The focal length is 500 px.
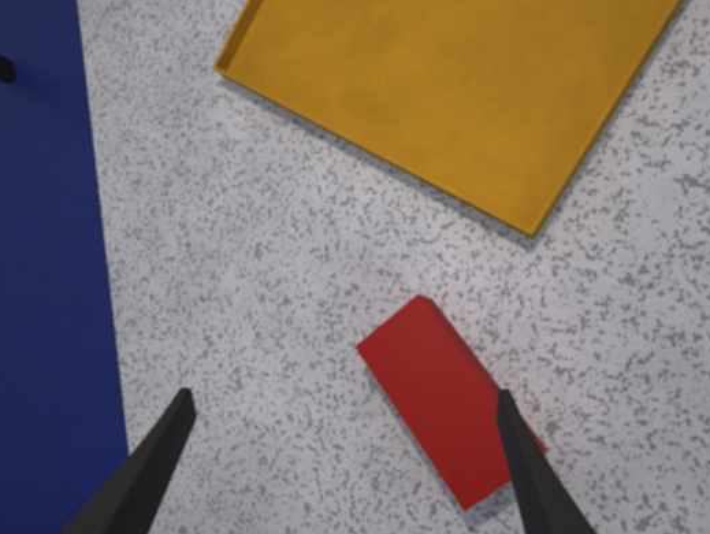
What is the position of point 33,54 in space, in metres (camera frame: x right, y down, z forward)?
(-1.202, -0.795, 1.949)

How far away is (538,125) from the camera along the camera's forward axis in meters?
0.261

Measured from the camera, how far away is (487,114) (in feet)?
0.899

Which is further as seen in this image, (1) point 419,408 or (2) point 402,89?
(2) point 402,89

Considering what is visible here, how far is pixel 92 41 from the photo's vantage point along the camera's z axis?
43.9 cm

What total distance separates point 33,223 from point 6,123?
0.463 m

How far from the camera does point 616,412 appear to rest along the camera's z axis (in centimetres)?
22.9

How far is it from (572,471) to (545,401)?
3.4 centimetres

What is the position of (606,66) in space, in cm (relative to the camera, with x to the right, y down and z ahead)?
(12.5, -9.9, 25.1)

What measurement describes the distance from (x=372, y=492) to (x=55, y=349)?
1.710m

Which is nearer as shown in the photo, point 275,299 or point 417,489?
point 417,489

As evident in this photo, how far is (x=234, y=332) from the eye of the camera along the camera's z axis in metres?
0.330

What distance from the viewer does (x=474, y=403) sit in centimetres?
23.3

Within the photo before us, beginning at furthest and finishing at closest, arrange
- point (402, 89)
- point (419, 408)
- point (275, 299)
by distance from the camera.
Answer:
1. point (275, 299)
2. point (402, 89)
3. point (419, 408)

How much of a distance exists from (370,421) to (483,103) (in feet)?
0.610

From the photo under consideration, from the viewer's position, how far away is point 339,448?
286 mm

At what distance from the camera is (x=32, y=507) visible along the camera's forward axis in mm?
1606

